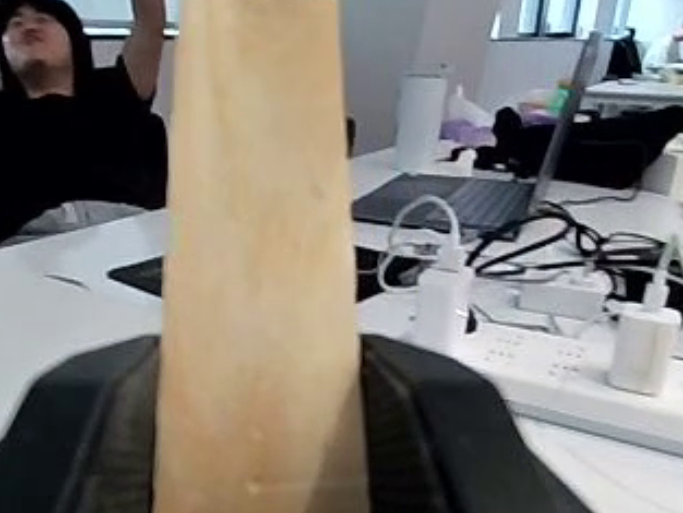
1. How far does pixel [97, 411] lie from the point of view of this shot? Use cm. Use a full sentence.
The z-distance from the camera to pixel [97, 411] is 6.4 cm.
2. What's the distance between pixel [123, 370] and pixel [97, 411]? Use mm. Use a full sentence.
Pixel [97, 411] lies at a distance from pixel [123, 370] of about 9 mm.
